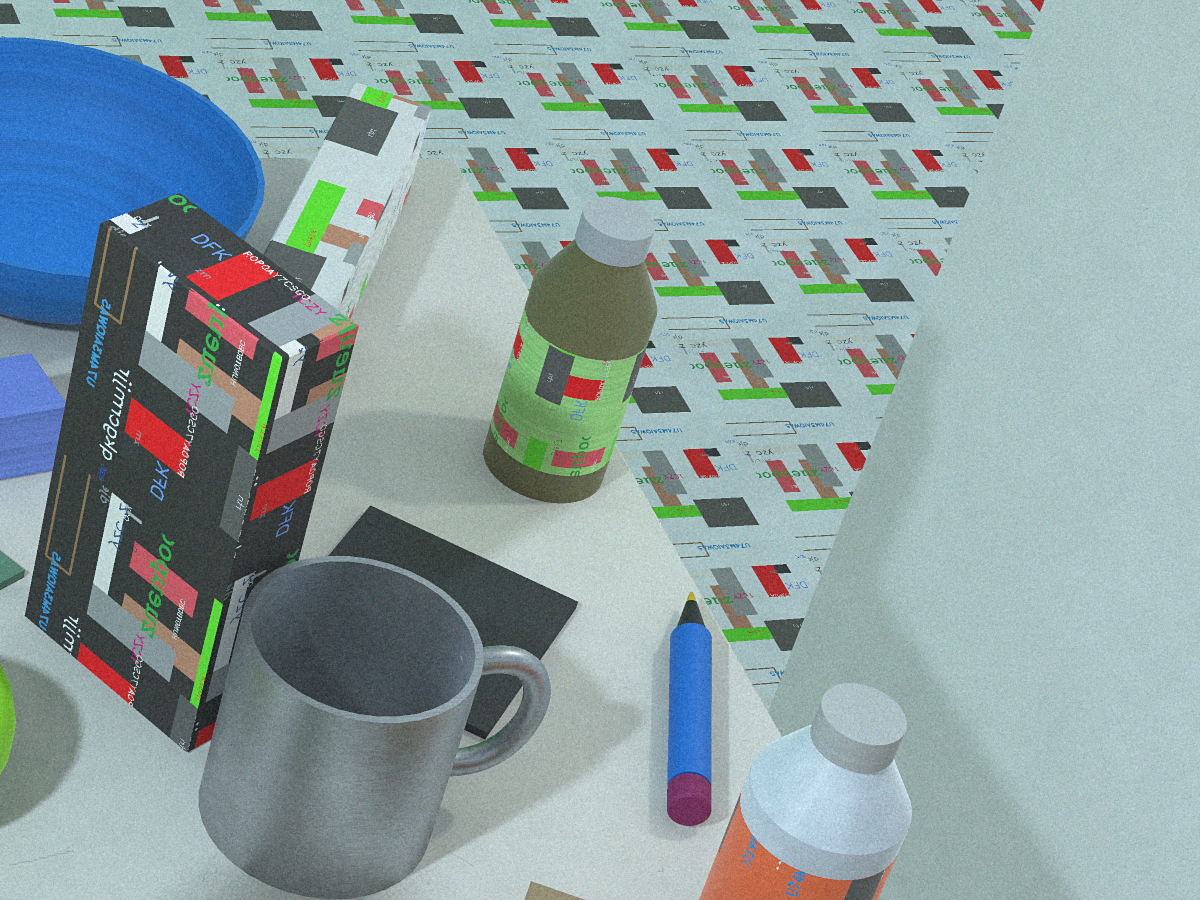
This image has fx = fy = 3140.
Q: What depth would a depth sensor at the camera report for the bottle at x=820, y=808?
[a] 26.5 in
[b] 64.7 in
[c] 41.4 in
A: [c]
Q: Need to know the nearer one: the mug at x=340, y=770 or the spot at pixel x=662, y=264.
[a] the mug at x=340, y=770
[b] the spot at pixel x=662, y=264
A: [a]
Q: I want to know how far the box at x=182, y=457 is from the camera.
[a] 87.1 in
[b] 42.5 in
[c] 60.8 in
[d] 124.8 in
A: [b]
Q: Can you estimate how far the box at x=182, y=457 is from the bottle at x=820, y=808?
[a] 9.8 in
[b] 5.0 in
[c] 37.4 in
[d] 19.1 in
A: [a]
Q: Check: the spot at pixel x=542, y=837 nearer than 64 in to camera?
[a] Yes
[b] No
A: [a]
